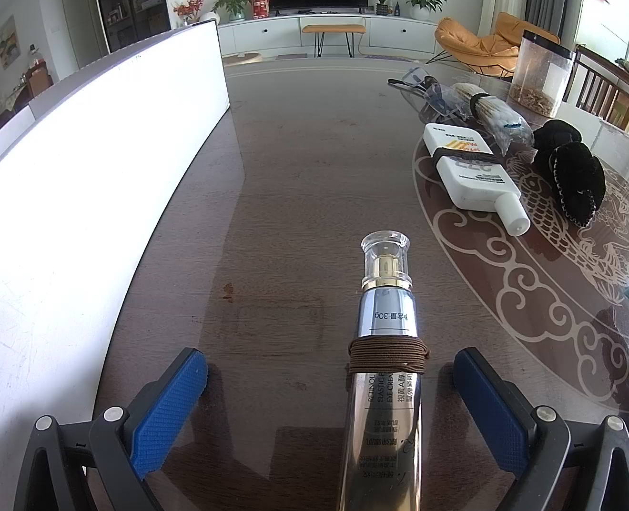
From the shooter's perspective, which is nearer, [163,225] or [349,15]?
[163,225]

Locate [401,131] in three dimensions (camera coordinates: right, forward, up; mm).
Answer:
(74, 233, 109)

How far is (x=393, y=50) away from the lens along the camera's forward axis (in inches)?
80.83

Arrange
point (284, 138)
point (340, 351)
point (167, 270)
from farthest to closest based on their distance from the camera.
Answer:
point (284, 138), point (167, 270), point (340, 351)

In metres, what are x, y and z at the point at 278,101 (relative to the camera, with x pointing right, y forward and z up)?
(-0.040, 0.285, 0.165)

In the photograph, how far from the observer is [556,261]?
0.460ft

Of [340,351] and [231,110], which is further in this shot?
[231,110]

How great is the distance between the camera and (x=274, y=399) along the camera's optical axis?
110mm

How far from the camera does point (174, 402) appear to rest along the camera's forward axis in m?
0.079

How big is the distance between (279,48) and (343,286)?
284.8 centimetres

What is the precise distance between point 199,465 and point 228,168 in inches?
7.56

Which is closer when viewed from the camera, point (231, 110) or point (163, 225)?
point (163, 225)

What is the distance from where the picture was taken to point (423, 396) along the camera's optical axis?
10.4cm

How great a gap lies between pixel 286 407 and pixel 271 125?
229 millimetres

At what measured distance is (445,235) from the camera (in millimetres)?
157

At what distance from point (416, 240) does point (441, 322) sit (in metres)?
0.050

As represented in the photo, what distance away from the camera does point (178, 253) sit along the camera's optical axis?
162 mm

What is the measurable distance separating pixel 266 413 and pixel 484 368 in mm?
86

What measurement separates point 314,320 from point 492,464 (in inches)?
4.09

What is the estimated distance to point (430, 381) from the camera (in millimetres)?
108

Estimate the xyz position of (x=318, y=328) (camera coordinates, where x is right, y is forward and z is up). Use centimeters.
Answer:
(0.1, 12.9, -3.2)

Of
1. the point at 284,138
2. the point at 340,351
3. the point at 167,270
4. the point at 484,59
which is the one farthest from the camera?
the point at 484,59

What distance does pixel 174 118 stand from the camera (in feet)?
0.602
